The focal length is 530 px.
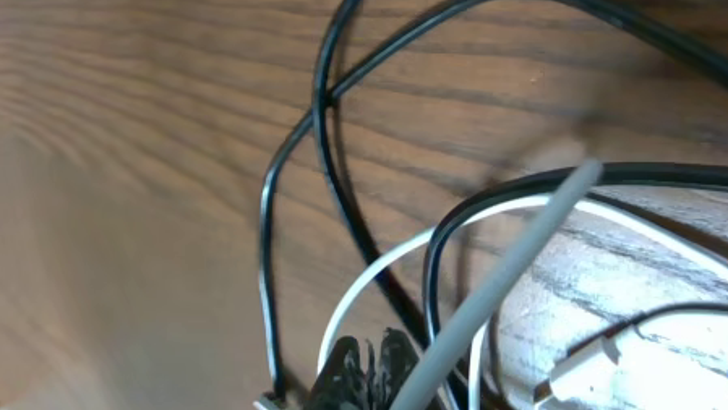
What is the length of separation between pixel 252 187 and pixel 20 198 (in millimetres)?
339

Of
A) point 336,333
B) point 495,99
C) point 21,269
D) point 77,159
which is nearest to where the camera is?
point 495,99

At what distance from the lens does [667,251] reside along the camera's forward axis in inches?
4.57

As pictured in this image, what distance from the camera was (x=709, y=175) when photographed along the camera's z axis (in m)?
0.11

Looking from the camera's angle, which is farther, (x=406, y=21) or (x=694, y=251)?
(x=406, y=21)

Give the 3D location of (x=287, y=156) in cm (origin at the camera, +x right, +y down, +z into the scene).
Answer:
(-2.8, -1.8, 19.5)

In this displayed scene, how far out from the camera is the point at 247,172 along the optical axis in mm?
213

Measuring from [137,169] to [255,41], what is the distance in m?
0.13

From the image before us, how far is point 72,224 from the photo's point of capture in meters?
0.37

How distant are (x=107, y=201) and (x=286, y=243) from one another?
168 mm

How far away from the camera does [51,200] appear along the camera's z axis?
0.39 m

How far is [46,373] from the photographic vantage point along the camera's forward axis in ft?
1.77

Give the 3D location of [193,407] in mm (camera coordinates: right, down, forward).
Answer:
(-100, 119, 308)

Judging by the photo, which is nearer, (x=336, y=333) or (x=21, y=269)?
(x=336, y=333)

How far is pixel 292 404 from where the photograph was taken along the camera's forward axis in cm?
23.5

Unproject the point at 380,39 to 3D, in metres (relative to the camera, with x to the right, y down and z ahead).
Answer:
(0.005, -0.048, 0.153)

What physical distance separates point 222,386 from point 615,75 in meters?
0.24

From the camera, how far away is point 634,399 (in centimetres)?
12.9

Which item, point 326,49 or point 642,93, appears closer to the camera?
point 642,93

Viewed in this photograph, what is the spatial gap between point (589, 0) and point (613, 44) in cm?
1.1

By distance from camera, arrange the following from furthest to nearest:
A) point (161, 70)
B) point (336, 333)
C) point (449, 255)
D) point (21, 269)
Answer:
point (21, 269)
point (161, 70)
point (336, 333)
point (449, 255)

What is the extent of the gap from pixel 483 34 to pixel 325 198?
8.1 cm

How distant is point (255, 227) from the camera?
0.22 m
